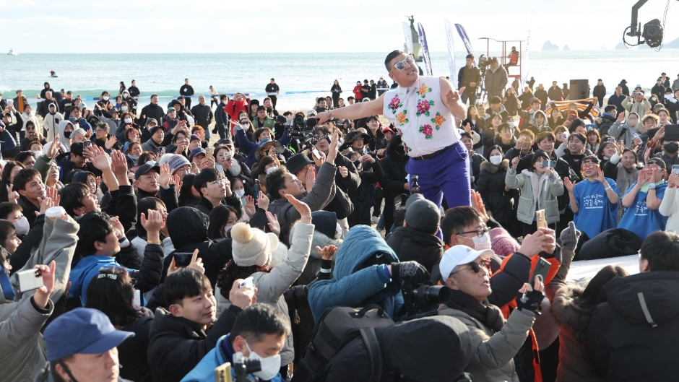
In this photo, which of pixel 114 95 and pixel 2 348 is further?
pixel 114 95

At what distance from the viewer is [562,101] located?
18.8 metres

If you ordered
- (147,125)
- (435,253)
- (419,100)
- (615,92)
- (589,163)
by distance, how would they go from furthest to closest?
(615,92)
(147,125)
(589,163)
(419,100)
(435,253)

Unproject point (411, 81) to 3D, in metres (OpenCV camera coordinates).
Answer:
(0.56, -0.85, 5.00)

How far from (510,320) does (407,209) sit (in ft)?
3.55

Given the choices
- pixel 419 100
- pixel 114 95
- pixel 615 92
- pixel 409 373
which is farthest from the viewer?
pixel 114 95

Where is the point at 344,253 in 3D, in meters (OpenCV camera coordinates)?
(0.03, 0.31, 3.15)

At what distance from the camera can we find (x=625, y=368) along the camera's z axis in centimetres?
289

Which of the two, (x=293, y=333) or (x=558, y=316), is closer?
(x=558, y=316)

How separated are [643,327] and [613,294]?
0.62 ft

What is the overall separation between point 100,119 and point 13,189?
9.44 metres

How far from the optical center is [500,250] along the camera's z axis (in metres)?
3.97

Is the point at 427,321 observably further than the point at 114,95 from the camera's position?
No

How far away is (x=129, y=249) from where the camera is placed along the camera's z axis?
14.0 feet

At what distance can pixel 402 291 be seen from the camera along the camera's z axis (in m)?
2.78

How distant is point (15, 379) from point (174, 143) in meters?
6.52

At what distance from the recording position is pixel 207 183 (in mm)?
5102

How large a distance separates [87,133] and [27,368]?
327 inches

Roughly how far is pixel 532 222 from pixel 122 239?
4.73 metres

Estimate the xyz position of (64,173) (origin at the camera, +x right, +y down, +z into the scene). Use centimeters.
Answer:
(-322, -20, 756)

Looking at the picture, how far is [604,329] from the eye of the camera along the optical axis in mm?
2943

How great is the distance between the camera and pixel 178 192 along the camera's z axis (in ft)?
19.6

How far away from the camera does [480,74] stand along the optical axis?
19531 millimetres
